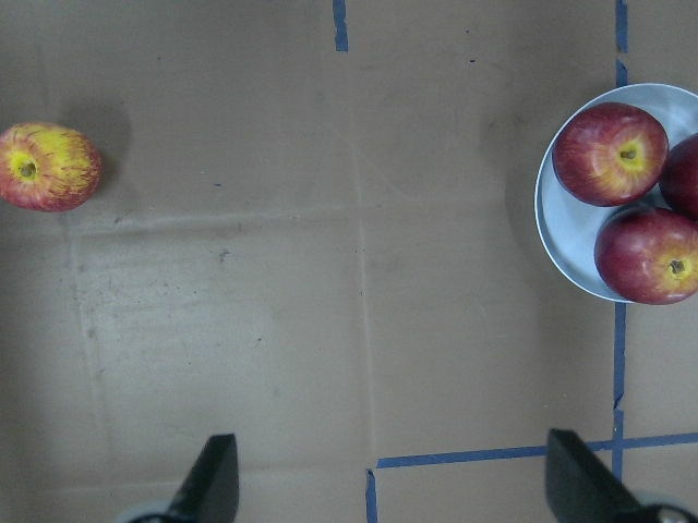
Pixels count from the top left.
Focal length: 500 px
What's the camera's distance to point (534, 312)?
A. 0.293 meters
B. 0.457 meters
B
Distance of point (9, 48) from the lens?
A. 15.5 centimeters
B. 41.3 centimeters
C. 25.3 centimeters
B
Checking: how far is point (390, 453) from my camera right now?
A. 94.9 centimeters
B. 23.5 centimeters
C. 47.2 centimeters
C
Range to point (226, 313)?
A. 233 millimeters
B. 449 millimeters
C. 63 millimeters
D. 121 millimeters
B
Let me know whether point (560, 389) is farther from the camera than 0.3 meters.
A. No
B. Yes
B
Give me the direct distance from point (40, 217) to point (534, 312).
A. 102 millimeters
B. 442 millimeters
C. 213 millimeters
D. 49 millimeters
B
